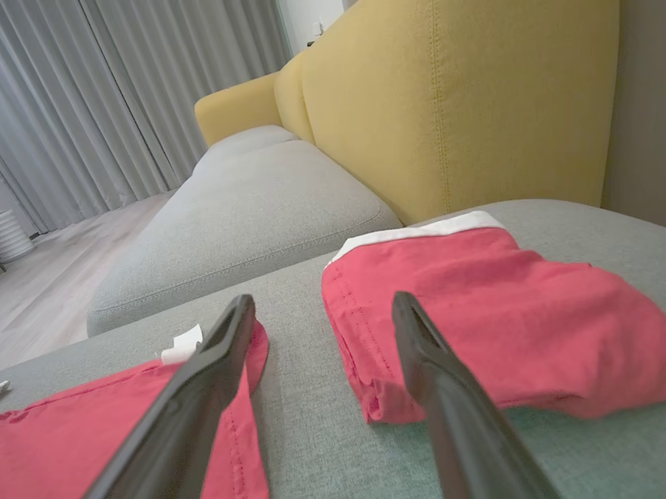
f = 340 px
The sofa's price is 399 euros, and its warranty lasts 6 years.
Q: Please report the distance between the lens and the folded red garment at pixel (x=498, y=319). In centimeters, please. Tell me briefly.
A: Approximately 17.2 centimetres.
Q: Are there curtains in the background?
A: Yes, grey curtains hang in the background.
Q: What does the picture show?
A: Two dark gripper fingers reach over a grey sofa with yellow backrests, where red fabric items with white parts are lying.
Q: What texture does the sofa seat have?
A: Woven grey fabric
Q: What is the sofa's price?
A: 399 euros
